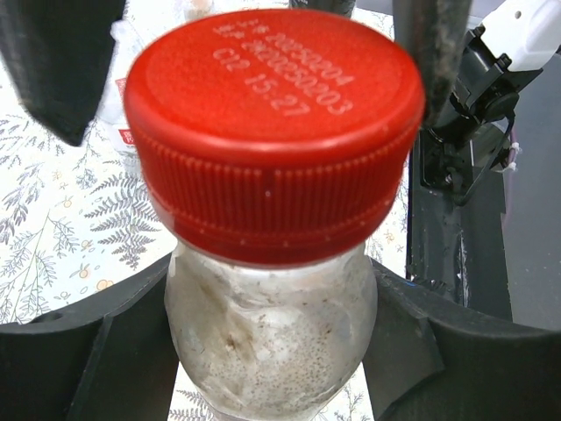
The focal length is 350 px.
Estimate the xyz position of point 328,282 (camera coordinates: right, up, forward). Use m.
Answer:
(0.012, -0.015, 0.075)

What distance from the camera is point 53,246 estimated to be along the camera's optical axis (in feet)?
1.209

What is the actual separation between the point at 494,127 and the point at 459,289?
0.768 ft

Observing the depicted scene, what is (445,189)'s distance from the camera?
0.452 m

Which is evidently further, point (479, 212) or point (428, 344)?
point (479, 212)

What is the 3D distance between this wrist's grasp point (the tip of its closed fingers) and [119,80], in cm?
20.8

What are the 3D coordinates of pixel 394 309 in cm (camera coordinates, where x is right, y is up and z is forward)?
(3.3, -2.6, 9.3)

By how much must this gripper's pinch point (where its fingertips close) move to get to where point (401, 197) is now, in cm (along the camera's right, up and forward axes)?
(16.5, 3.8, 28.9)

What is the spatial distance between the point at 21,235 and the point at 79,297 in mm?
100

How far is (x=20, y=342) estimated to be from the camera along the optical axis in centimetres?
4.8

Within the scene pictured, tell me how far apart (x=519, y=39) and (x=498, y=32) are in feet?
0.081

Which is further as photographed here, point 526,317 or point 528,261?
point 528,261

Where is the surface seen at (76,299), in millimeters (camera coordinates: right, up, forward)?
(-202, -88, 349)

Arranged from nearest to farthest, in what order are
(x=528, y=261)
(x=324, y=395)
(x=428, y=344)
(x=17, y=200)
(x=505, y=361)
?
(x=505, y=361) < (x=428, y=344) < (x=324, y=395) < (x=17, y=200) < (x=528, y=261)

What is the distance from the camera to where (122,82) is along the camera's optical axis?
0.890 feet

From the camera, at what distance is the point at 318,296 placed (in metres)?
0.075

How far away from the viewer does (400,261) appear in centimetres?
40.1

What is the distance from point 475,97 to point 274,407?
40.3 cm

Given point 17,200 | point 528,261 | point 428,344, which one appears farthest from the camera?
point 528,261

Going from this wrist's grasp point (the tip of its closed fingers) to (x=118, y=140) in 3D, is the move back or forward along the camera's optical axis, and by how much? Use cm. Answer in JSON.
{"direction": "forward", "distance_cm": 18.3}

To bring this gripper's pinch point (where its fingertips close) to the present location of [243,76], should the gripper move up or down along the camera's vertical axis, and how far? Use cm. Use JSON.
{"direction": "up", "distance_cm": 3.7}

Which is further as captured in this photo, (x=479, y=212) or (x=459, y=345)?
(x=479, y=212)

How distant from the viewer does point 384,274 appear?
10.8cm

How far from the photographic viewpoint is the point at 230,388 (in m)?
0.087

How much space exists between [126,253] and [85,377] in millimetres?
334

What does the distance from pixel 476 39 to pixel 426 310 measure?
0.396 m

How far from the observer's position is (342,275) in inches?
3.07
